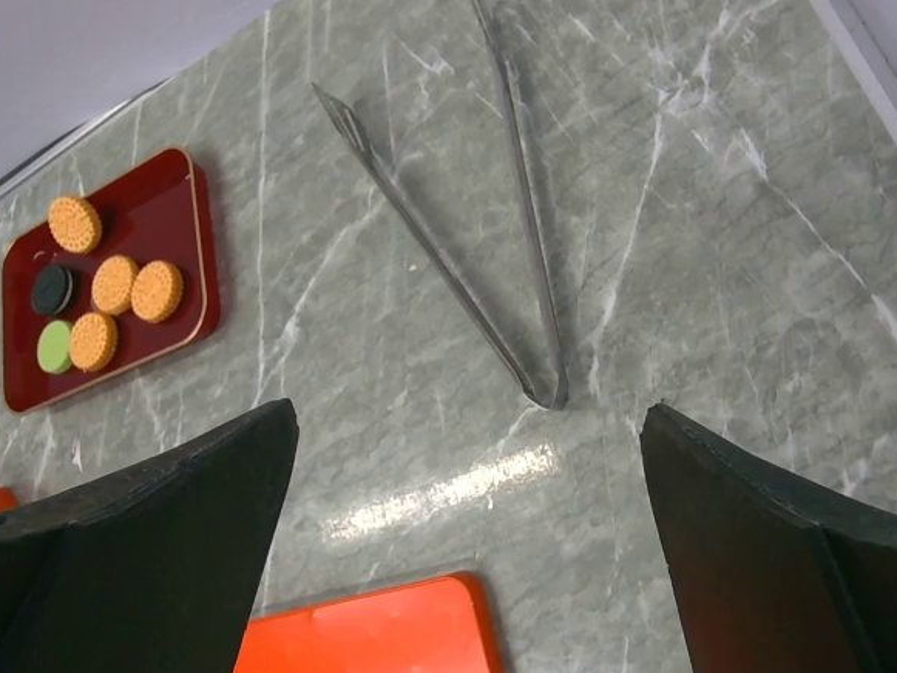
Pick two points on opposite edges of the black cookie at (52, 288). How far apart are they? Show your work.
True span ≈ 4.5 cm
Edge pixels: (44, 315), (60, 265)
Span in pixels = sqrt((60 - 44)^2 + (315 - 265)^2) = 52 px
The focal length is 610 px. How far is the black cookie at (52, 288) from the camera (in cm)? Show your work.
Depth = focal length * true span / span in pixels = 610 * 4.5 / 52 = 52.8 cm
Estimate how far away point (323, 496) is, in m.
0.389
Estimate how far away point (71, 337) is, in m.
0.495
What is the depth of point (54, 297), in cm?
51.6
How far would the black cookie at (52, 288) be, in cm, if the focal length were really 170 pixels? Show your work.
Depth = focal length * true span / span in pixels = 170 * 4.5 / 52 = 14.7 cm
